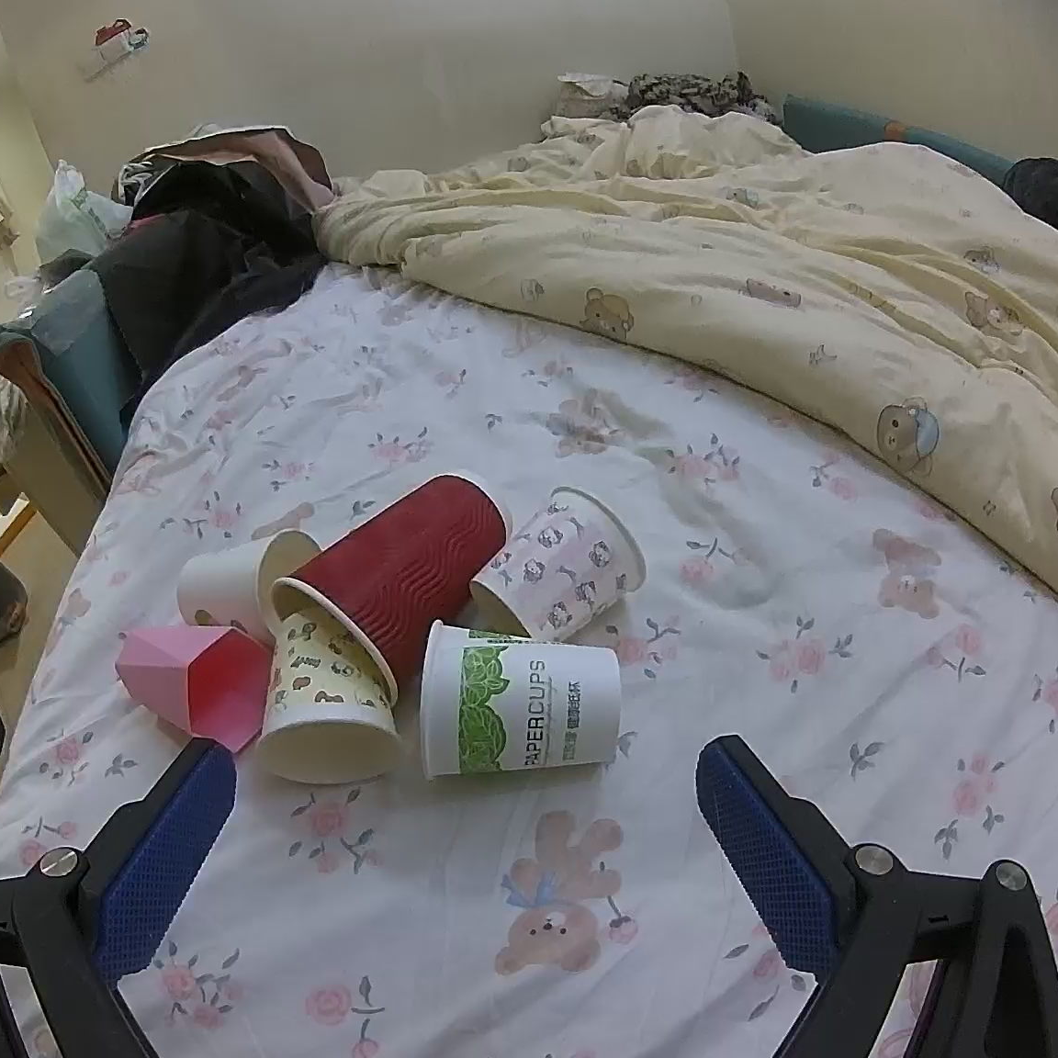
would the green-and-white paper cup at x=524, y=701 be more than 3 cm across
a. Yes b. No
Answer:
a
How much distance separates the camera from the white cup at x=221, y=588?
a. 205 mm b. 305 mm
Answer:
b
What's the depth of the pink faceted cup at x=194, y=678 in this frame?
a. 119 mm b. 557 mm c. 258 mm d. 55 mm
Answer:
c
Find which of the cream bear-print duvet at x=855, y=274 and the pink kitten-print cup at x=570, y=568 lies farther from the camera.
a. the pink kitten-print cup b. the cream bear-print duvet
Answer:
b
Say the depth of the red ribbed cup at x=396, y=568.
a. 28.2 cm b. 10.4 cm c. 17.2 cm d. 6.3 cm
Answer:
a
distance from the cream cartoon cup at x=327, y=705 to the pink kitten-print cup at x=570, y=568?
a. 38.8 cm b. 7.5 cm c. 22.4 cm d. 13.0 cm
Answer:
d
